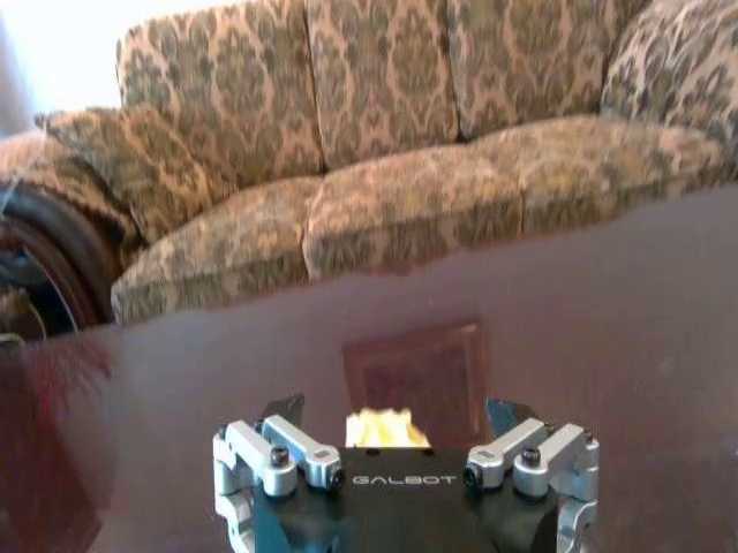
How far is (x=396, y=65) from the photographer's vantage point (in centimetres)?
137.8

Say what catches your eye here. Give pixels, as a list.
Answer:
- pale scrap (386,427)

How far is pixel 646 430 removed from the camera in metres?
0.242

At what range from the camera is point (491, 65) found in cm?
134.9

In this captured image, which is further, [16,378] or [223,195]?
[223,195]

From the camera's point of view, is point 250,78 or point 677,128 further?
point 250,78

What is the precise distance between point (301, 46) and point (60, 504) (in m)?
1.344

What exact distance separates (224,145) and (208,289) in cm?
62.4

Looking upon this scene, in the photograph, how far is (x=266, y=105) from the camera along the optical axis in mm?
1397

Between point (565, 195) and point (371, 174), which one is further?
point (371, 174)

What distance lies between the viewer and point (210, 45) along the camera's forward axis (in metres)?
1.371

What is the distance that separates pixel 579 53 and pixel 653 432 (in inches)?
55.49

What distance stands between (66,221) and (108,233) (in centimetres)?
9.2

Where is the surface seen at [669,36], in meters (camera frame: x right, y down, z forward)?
(0.904, -0.561, 1.135)

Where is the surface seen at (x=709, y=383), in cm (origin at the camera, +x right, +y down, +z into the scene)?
(24.1, 5.4, 26.6)

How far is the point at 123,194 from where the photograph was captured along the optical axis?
1.059 metres

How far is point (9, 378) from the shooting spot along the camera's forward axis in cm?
49.1

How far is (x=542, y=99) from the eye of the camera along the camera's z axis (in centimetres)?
135.9
